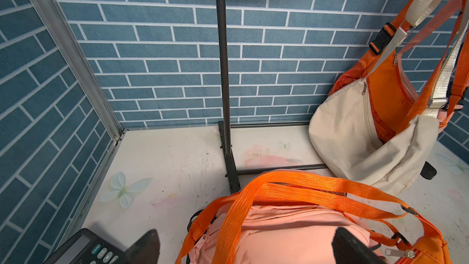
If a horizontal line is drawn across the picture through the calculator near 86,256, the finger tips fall above it.
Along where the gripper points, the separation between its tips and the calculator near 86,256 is 128 mm.
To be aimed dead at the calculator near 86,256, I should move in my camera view down.
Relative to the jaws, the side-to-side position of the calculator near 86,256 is 292 mm left.
